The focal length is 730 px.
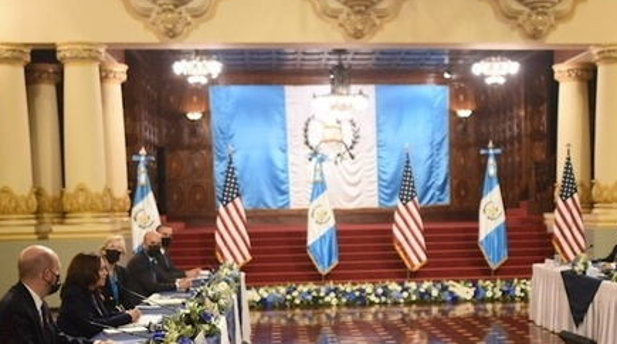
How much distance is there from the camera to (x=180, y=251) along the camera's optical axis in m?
13.3

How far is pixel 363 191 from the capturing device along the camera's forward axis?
17.0 m

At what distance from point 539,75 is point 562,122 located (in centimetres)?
246

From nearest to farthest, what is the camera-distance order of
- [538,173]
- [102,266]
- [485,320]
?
1. [102,266]
2. [485,320]
3. [538,173]

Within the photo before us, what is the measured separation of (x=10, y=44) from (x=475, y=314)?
7483 mm

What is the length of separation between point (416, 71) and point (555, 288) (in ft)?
30.5

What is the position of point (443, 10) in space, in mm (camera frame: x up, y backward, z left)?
(2372, -10736, -1996)

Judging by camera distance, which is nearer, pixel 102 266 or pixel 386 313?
pixel 102 266

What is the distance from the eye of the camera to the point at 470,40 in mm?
10732

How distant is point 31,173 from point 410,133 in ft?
29.8

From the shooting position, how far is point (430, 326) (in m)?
9.26

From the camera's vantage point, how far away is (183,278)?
8296 mm

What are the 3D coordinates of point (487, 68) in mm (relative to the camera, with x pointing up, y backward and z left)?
(1946, -13615, -3377)

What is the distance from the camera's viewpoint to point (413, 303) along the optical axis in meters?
11.2

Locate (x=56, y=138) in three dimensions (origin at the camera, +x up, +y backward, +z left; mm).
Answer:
(501, -11507, 3803)

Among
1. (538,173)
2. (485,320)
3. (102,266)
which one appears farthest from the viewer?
(538,173)

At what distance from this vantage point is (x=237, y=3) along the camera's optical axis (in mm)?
10678

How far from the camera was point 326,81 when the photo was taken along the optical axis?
1734 cm

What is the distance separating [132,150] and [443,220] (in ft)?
23.7

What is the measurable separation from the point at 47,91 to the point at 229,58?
5.25 metres

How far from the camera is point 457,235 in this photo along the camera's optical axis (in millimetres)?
13587

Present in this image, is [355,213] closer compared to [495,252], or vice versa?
[495,252]

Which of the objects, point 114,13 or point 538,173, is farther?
point 538,173
